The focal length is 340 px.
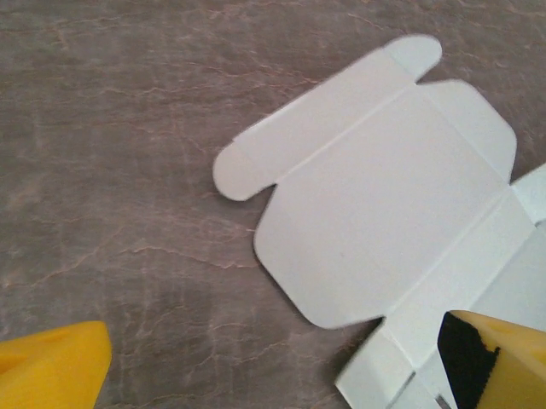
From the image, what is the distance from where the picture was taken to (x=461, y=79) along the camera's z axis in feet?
0.898

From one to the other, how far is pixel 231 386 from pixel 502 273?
0.196m

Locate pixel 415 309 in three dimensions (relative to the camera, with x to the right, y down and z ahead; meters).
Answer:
(0.092, 0.066, 0.209)

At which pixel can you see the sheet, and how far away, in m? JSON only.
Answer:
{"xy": [383, 196], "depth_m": 0.226}

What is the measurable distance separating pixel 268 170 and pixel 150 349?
121 millimetres

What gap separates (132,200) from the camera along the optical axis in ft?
0.620

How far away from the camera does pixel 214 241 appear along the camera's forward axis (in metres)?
0.193

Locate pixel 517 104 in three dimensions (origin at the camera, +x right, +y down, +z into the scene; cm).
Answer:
(21.0, -8.5, 28.0)

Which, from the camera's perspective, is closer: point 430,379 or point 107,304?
point 107,304

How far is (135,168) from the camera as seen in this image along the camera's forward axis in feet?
0.637

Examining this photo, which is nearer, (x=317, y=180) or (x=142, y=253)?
(x=142, y=253)

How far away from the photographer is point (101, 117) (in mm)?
197

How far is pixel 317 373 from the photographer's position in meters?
0.186

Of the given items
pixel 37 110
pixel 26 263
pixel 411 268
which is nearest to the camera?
pixel 26 263

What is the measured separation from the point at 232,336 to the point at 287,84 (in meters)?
0.167

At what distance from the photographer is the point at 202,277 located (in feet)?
0.611

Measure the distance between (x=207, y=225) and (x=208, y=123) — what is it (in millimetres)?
66

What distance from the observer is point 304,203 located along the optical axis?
212mm
